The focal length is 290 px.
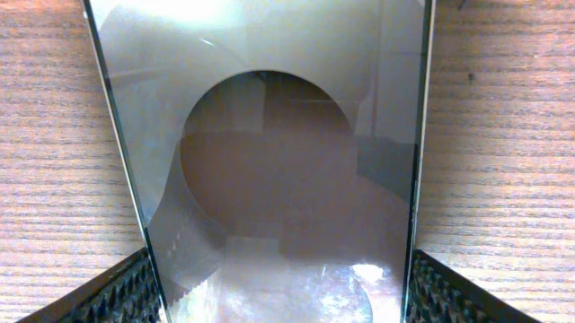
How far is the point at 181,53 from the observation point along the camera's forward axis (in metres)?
0.07

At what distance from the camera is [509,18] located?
72 millimetres

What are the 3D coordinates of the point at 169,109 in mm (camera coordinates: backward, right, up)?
(-79, -33, 14)

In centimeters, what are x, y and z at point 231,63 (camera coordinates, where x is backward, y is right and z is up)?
(-7.5, -1.5, 2.5)

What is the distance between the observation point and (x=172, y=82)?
0.252 feet

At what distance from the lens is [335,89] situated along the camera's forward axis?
7.6 cm

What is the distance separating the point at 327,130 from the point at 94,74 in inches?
2.53

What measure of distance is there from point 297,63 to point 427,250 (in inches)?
2.81

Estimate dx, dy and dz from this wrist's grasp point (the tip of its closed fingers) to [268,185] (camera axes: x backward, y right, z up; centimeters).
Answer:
(1.0, -0.5, 2.7)

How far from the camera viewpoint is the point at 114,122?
0.08 metres

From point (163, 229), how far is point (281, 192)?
39mm

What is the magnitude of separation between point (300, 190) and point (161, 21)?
5.7cm

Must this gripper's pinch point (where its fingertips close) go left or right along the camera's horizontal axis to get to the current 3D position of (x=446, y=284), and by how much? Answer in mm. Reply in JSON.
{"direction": "right", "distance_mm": 39}

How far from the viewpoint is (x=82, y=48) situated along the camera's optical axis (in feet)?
0.25

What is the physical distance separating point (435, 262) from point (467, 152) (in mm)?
33

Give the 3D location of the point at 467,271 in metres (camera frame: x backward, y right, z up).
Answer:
(-0.096, 0.059, -0.037)

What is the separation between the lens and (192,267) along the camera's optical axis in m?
0.10

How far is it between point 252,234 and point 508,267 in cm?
8.5

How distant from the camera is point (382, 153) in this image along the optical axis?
8.2 cm

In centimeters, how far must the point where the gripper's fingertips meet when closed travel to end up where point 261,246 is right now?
1.1

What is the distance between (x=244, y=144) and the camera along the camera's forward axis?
0.08 m

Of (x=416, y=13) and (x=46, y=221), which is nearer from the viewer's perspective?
(x=416, y=13)

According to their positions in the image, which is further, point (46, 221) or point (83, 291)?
point (46, 221)
